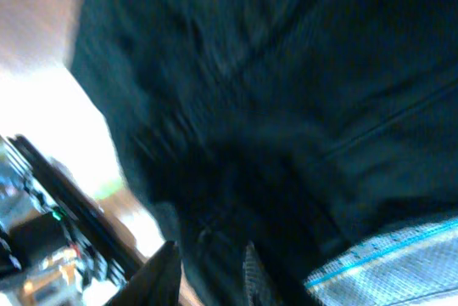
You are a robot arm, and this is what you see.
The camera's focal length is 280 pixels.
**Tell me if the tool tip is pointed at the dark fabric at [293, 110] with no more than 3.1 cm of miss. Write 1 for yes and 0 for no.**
0

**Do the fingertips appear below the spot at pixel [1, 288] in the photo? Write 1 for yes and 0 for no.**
0

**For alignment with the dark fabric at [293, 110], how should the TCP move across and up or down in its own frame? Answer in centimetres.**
4.2 to the right and 3.1 up

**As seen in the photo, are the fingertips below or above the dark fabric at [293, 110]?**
below

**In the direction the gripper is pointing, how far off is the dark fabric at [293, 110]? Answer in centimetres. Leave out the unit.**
6.9

